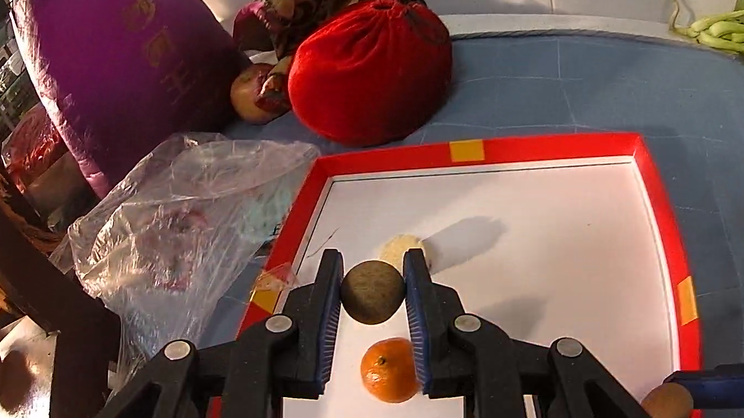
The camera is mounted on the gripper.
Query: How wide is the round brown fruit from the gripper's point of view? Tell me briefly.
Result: Edge to edge, the round brown fruit spans 22 mm.
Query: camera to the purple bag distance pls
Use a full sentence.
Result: As far as I can tell, the purple bag is 272 mm from the camera.
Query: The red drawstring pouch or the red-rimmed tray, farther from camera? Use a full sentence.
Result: From the camera's viewpoint, the farther of the red drawstring pouch and the red-rimmed tray is the red drawstring pouch.
